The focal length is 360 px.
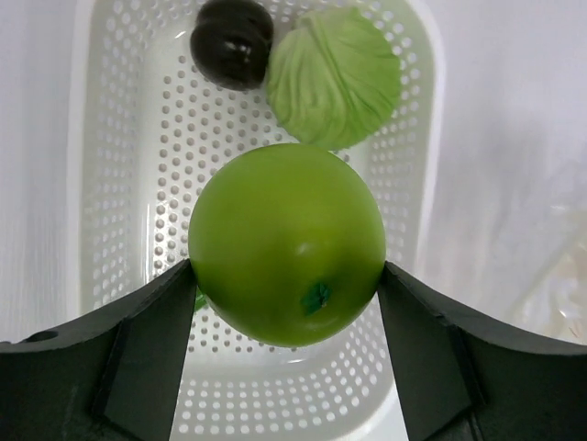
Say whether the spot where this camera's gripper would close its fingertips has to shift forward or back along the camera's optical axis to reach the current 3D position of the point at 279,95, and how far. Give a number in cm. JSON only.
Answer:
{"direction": "forward", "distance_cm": 10.5}

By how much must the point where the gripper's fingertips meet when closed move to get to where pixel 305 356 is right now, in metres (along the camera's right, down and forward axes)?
(0.013, 0.110, 0.198)

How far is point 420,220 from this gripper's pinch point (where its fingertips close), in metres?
0.15

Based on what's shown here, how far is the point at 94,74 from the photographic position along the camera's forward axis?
21.5 centimetres

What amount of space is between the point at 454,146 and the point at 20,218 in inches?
15.46

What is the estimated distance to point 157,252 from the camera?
0.31 m

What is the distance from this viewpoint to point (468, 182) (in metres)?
0.36

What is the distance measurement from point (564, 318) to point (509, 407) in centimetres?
44.6

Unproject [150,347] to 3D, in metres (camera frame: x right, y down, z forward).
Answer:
(-0.039, 0.033, 0.095)

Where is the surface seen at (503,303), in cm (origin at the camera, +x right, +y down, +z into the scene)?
(22.8, 8.7, 38.7)

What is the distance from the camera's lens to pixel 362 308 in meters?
0.14

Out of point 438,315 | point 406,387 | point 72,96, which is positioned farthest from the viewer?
point 72,96

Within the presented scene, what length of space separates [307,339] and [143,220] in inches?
8.66

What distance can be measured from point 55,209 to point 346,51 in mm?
257

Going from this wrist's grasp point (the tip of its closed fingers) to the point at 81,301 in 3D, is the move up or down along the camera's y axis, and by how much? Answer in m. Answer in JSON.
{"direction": "down", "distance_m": 0.030}

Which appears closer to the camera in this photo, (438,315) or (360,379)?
(438,315)

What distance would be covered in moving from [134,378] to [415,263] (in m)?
0.22

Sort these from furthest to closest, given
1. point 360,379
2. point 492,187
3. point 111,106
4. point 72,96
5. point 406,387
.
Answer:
point 492,187, point 360,379, point 111,106, point 72,96, point 406,387

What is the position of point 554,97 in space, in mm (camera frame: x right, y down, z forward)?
(269, -131, 367)

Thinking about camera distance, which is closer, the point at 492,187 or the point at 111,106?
the point at 111,106

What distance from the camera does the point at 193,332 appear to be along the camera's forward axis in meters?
0.32

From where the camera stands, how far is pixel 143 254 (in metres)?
0.30

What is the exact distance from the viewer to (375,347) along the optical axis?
30.0 centimetres

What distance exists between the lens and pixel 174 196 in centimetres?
30.5

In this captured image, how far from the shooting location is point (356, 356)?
32.1 cm

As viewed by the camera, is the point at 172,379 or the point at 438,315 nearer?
the point at 438,315

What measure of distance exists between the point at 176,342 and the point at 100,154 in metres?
0.17
